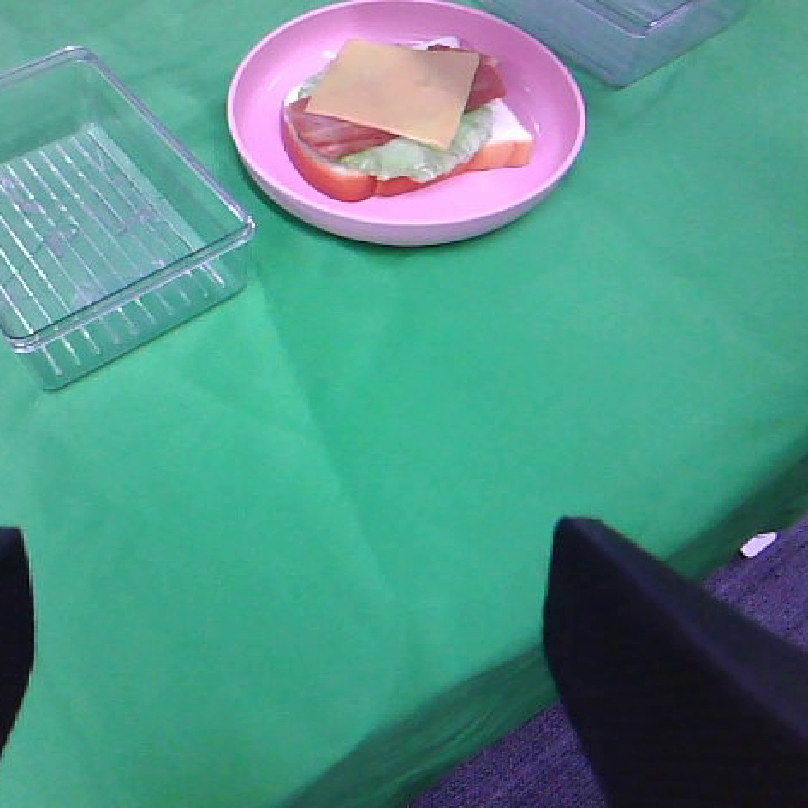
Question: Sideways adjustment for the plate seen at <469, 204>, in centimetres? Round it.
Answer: Just about 11 centimetres to the right.

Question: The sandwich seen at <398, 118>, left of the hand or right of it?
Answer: Pretty sure it's right.

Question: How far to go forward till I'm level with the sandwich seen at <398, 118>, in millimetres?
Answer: Around 408 millimetres forward.

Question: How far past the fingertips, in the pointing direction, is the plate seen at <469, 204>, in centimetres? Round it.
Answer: About 39 centimetres.

